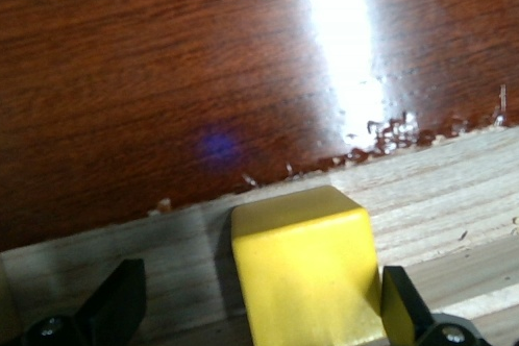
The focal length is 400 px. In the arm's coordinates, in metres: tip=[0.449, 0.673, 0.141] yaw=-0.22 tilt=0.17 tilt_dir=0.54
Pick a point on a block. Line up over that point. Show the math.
Block: at (305, 275)
Spot straight below the gripper: (266, 272)
Offset right in the picture: about 0.012 m
Offset up in the picture: about 0.006 m
Picture right, in the arm's axes = (cos(yaw), sin(yaw)) = (cos(-0.22), sin(-0.22)) = (0.976, -0.218)
Picture up, in the arm's axes = (-sin(yaw), cos(yaw)) = (0.218, 0.976)
Move = offset right * picture right + offset up * picture up = 0.012 * (0.976, -0.218) + 0.006 * (0.218, 0.976) = (0.013, 0.003) m
New position = tip + move = (0.449, 0.673) + (0.013, 0.003) = (0.462, 0.676) m
Distance to move = sqrt(0.013^2 + 0.003^2) = 0.013 m
Lined up before moving (within 0.02 m)? 0.013 < 0.02, so yes
